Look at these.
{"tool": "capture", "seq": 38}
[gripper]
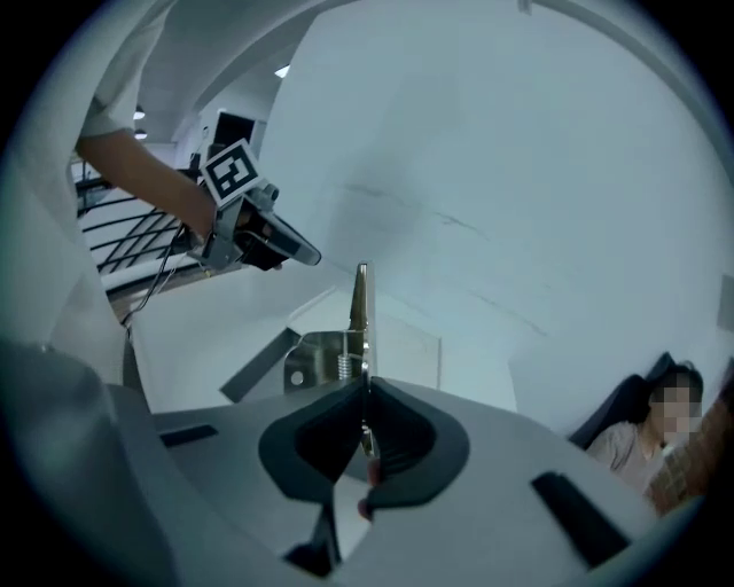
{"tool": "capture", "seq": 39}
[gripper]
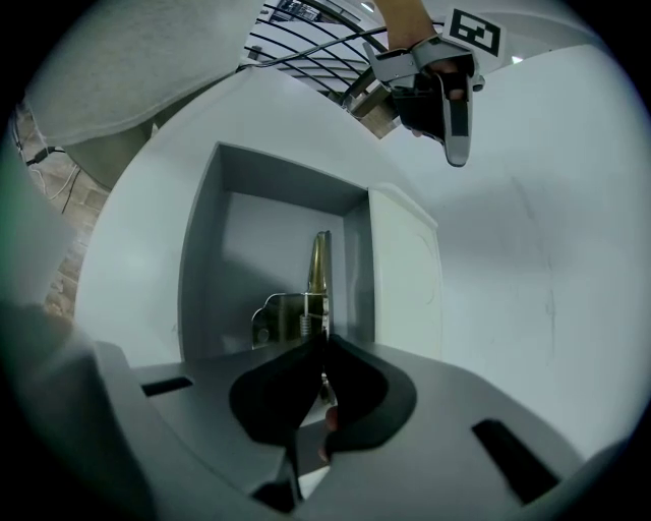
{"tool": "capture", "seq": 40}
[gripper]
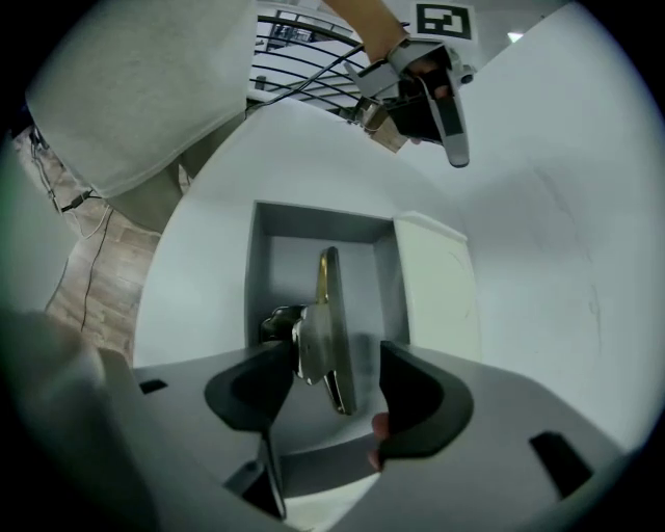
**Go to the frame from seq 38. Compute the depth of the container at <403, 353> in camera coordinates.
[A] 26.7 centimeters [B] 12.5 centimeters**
[A]

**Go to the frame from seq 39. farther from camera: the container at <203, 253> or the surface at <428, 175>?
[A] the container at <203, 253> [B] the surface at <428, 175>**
[B]

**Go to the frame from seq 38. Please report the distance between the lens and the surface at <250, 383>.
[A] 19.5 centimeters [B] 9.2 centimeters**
[A]

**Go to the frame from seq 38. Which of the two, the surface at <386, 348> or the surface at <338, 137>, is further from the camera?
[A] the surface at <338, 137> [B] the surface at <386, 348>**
[A]

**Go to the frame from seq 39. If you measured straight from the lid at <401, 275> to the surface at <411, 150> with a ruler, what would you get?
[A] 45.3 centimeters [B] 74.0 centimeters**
[B]

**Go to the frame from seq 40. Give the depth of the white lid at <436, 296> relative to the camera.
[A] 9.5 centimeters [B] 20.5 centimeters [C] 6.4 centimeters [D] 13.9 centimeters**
[D]

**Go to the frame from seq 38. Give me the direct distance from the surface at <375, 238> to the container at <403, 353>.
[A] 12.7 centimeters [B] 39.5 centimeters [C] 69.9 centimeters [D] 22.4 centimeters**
[B]

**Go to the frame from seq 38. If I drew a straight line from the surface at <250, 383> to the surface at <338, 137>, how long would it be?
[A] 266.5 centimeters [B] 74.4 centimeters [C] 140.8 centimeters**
[B]

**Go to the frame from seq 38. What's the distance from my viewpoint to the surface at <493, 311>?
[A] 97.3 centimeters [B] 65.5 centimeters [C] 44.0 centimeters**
[C]

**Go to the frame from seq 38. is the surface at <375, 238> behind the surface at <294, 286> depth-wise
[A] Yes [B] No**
[A]

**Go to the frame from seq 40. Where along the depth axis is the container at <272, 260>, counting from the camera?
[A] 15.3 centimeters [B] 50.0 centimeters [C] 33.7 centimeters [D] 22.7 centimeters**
[A]

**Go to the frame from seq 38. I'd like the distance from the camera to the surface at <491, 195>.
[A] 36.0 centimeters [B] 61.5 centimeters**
[A]

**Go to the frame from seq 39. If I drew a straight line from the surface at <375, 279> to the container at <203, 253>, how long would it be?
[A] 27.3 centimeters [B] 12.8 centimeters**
[B]

